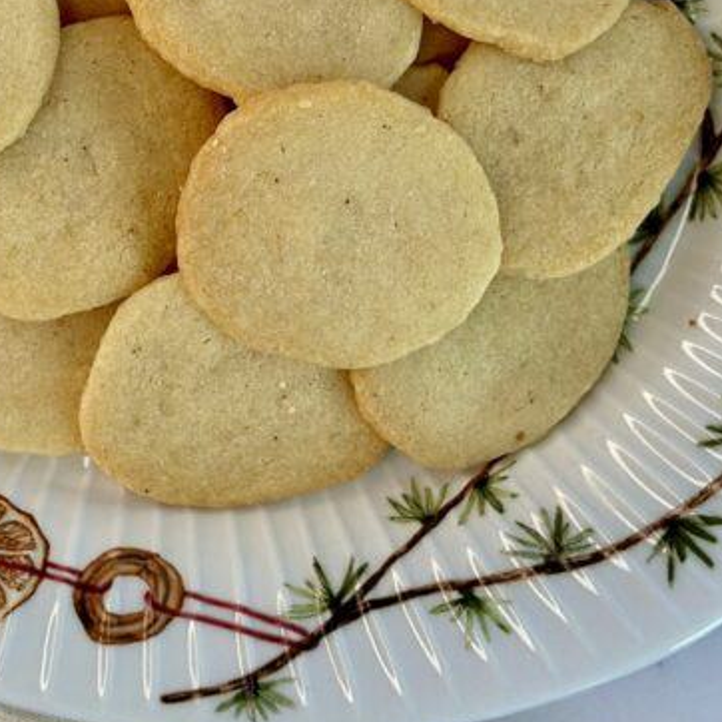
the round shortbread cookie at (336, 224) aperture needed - 56 millimetres
